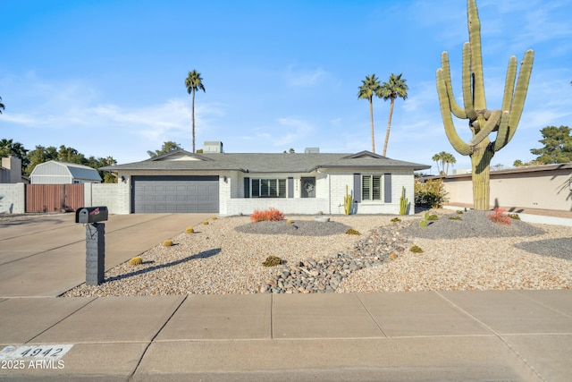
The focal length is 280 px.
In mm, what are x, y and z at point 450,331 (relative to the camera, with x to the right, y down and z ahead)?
(2271, 1943, 3939)

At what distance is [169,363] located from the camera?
130 inches

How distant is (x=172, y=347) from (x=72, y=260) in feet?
19.4

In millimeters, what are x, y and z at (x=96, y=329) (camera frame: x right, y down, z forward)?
(-2665, 1953, 4012)

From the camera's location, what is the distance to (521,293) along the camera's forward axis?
5285 mm

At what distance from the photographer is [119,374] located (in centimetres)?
313

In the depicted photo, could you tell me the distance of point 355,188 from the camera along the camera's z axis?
715 inches

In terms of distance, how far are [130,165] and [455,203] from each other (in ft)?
88.7

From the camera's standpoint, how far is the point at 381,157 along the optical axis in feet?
65.7

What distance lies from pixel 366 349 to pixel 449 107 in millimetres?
13480

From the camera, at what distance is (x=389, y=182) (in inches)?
719

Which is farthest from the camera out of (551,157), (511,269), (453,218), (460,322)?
(551,157)

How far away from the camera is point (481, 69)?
43.4 feet

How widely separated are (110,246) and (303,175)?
1349cm

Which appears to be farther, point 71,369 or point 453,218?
point 453,218

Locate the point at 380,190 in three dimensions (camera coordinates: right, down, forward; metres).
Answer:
(6.09, -0.06, 18.39)

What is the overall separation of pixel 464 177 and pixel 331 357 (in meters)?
27.8

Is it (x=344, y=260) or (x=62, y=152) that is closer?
(x=344, y=260)

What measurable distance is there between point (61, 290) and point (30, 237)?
788cm

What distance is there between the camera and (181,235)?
36.8 feet

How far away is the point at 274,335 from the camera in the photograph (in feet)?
12.8

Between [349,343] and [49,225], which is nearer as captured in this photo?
[349,343]

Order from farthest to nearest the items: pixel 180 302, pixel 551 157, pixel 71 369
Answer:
1. pixel 551 157
2. pixel 180 302
3. pixel 71 369
